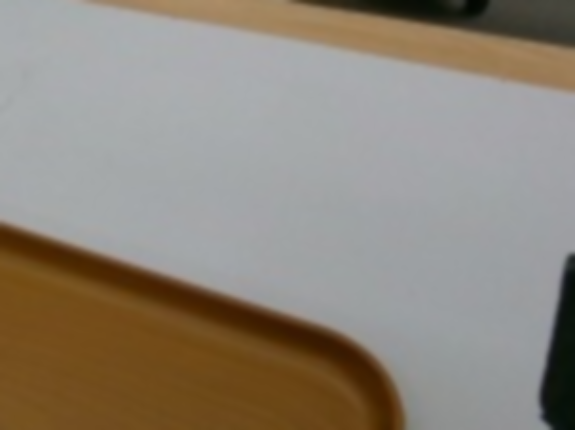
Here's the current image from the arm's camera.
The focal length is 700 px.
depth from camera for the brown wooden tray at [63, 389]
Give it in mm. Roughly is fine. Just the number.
224
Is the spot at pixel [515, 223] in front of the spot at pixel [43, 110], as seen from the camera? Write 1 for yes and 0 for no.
1
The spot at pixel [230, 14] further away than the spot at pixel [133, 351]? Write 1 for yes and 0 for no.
1
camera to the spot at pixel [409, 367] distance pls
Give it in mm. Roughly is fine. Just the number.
246
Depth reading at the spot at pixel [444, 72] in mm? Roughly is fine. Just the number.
409
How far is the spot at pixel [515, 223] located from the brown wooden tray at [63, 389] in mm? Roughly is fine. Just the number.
198
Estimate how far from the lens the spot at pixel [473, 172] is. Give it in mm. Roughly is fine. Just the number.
337
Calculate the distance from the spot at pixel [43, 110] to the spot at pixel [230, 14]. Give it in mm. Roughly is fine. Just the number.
172
